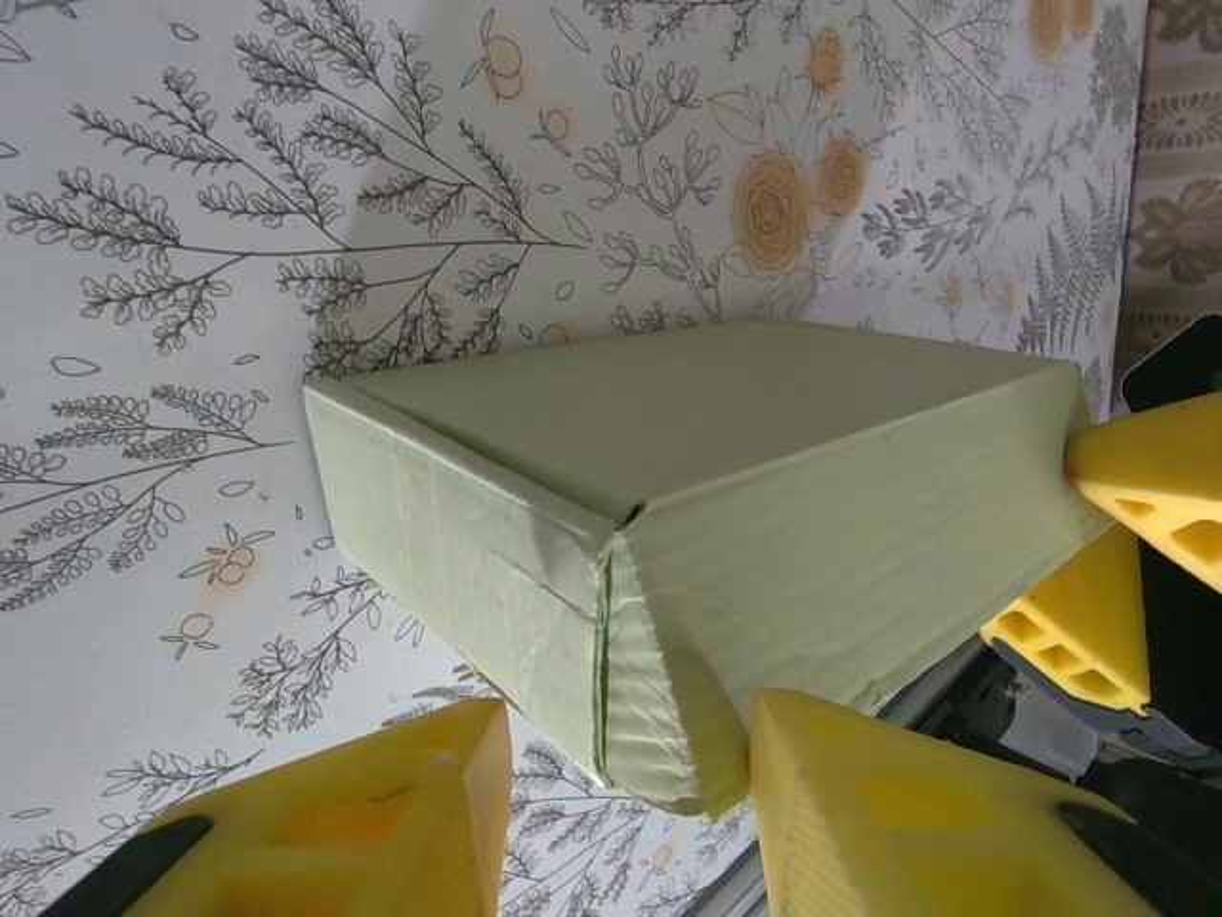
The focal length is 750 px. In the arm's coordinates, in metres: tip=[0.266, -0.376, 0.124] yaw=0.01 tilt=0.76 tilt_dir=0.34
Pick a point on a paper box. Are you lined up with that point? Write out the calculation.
Paper box: at (652, 526)
Going straight down, the gripper lands at: (607, 716)
Error right in the image: about 0.004 m
Error up in the image: about 0.026 m
Image right, in the arm's axes = (cos(yaw), sin(yaw)) = (cos(0.01), sin(0.01)) = (1.000, 0.010)
Image up, in the arm's axes = (-sin(yaw), cos(yaw)) = (-0.010, 1.000)
Move = error right * image right + error up * image up = 0.004 * (1.000, 0.010) + 0.026 * (-0.010, 1.000) = (0.004, 0.026) m
Target = tip + move = (0.266, -0.376) + (0.004, 0.026) = (0.270, -0.350) m
Distance to move = sqrt(0.004^2 + 0.026^2) = 0.026 m
Lined up (within 0.02 m)? 0.026 >= 0.02, so no
